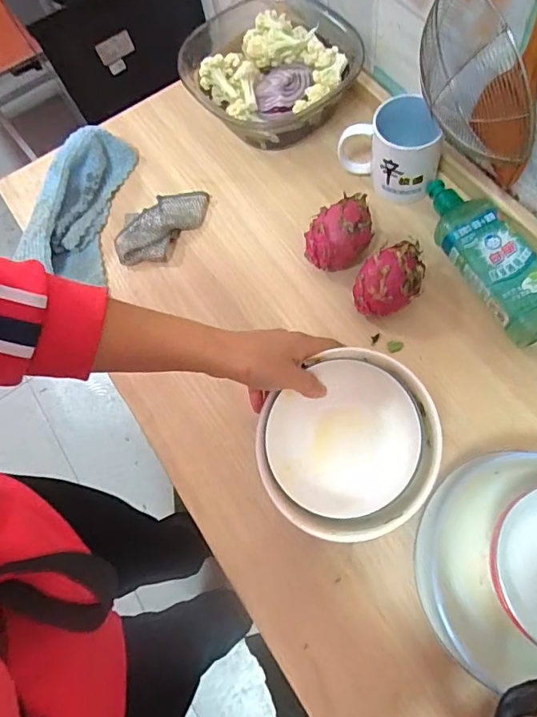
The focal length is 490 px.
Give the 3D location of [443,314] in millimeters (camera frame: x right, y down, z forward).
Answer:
(191, -48, 515)

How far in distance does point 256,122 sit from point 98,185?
0.711ft

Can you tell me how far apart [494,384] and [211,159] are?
44.0 cm

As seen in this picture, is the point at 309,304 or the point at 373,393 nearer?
the point at 373,393

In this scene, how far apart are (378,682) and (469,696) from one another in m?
0.077

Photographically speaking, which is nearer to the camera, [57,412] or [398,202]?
[398,202]

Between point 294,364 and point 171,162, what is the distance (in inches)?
15.24

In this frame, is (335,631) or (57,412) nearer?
(335,631)

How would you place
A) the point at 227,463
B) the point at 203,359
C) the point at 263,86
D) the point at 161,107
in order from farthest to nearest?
the point at 161,107, the point at 263,86, the point at 227,463, the point at 203,359

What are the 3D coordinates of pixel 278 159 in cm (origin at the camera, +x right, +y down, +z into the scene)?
(1.5, -26.0, 62.7)

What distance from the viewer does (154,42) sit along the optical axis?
35.43 inches

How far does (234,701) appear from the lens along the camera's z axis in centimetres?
106.9

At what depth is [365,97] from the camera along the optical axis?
1.971 ft

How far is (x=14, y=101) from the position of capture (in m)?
1.614

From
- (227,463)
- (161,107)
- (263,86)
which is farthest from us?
(161,107)

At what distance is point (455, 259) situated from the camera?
0.510m

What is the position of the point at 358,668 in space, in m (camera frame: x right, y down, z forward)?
(0.081, 0.272, 0.438)

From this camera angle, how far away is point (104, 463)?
1.276 m

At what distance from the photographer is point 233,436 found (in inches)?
20.59

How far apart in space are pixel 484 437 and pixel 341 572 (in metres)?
0.193

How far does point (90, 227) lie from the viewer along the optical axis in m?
0.610

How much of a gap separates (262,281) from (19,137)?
148.3 centimetres

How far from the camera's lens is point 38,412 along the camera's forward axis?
132.0 cm
